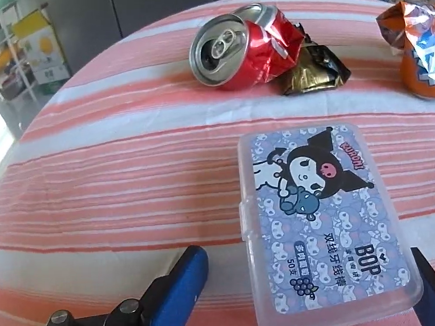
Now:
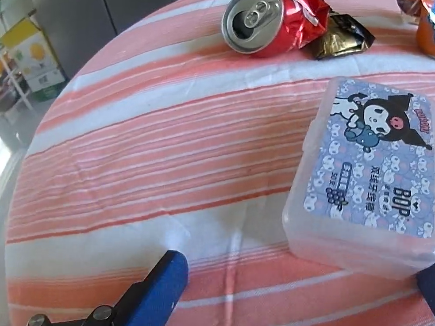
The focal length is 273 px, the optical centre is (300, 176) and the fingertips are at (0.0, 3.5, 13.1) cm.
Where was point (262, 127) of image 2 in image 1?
[211, 170]
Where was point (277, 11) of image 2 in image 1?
[243, 42]
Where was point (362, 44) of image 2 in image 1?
[335, 80]
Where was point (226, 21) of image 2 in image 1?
[195, 49]
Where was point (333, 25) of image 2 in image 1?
[307, 57]
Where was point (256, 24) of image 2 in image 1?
[222, 54]
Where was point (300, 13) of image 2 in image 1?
[268, 45]
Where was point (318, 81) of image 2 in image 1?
[279, 121]
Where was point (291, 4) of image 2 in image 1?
[259, 34]
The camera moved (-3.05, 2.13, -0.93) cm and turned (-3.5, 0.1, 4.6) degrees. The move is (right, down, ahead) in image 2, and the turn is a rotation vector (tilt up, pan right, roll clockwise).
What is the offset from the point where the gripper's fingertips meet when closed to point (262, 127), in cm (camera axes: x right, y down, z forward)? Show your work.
Match in image 1: (211, 170)
Lens distortion: small
With the camera's turn undone = (211, 170) rotated by (3.5, -0.1, -4.6) degrees = (209, 160)
Shift in x = 209 - 262 = -53 px
Pixels from centre = 209 - 300 = -91 px
Depth = (focal length × move right - pixels from centre × move ahead) / shift = (273 × (-3.05) - (-91) × (-0.93)) / (-53) = (-832.65 - 84.63) / (-53) = -917.28 / (-53) = 17.3 cm
Right of the camera = (x - centre x) × depth / focal length = (262 - 300) × 17.3 / 273 = -2.4 cm
Down from the camera = (y - centre y) × depth / focal length = (127 - 176) × 17.3 / 273 = -3.1 cm
From the fingertips = (right, down, depth) - fingertips = (-2.4, -3.1, 17.3) - (0.0, 3.5, 13.1) = (-2.4, -6.6, 4.2) cm
If I closed now, would that point be between the fingertips? no
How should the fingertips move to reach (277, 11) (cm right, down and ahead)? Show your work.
Match in image 1: (243, 42)
Lens distortion: too large to triangulate
Estimated depth ≈ 17.2 cm
Right of the camera ≈ -1.7 cm
Down from the camera ≈ -12.0 cm
From the fingertips = (right, down, depth) - fingertips = (-1.7, -12.0, 17.2) - (0.0, 3.5, 13.1) = (-1.7, -15.5, 4.1) cm
If I closed now, would that point be between the fingertips? no
